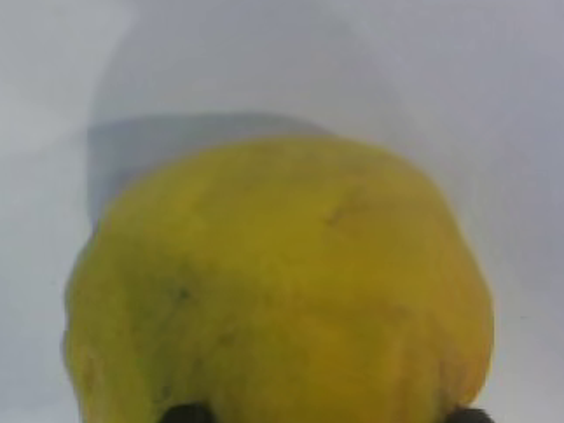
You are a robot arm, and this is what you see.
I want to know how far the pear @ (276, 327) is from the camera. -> around 11.0 centimetres
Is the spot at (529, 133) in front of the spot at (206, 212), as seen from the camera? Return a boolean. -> false
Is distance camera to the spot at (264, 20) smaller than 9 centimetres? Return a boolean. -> false
